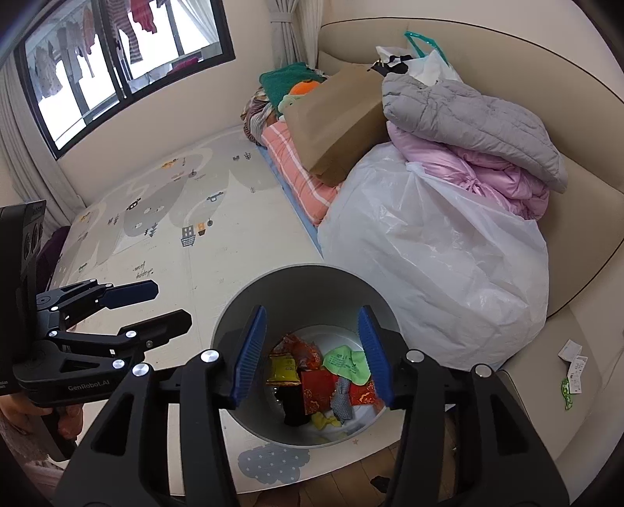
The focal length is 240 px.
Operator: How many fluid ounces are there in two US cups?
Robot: 16 fluid ounces
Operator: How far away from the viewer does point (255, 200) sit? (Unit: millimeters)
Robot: ~841 mm
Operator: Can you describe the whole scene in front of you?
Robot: I'm looking down into a round grey bin holding crumpled wrappers and small cloth-like items, with gripper jaws on either side of it. Behind it are a pale mat with printed drawings and a curved beige seat or headboard piled with bedding, a brown box-like item and a big white plastic bag. Laundry hangs outside the window at the upper left.
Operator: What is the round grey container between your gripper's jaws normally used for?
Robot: A container like that is normally used for collecting rubbish or holding loose items.
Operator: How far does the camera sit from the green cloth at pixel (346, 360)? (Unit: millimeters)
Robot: ~443 mm
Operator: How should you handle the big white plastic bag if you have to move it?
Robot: Grip a gathered part of it firmly and lift slowly, so the thin plastic doesn't tear and the bedding on top doesn't slide off.
